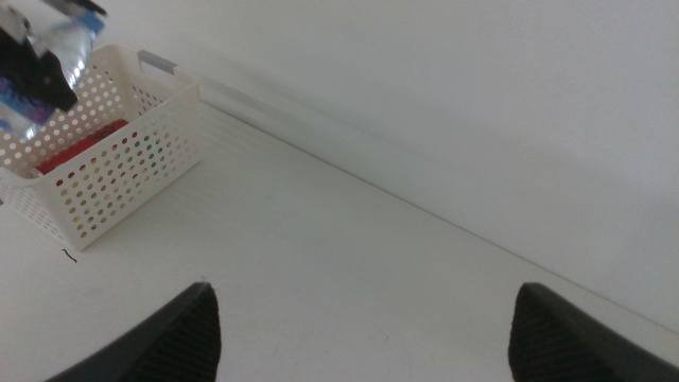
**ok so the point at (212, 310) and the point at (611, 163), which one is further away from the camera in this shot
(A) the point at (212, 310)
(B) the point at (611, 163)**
B

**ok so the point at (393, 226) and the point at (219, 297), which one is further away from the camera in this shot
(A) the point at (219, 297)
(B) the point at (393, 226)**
B

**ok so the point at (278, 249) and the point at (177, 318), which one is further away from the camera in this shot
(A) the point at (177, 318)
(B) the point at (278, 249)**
B

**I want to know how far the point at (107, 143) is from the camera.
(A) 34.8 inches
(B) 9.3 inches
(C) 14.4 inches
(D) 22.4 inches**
D

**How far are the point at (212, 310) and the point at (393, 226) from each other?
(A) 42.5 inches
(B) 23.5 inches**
B

